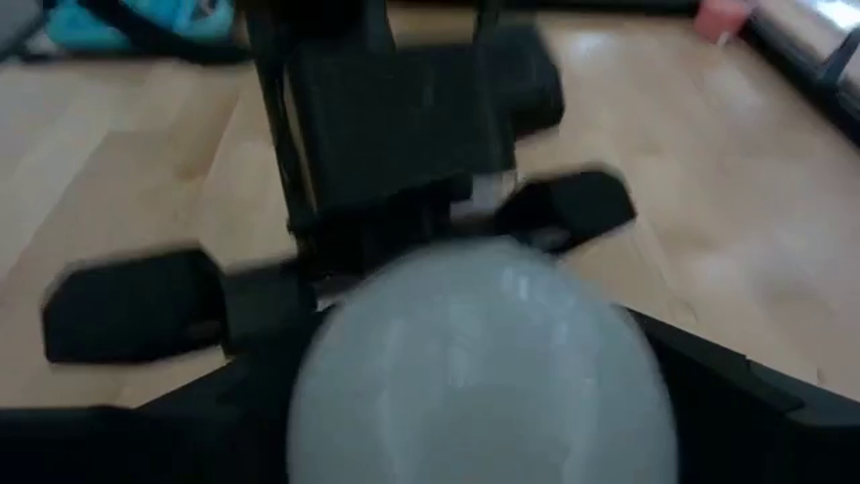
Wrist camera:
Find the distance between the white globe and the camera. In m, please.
approximately 0.065 m
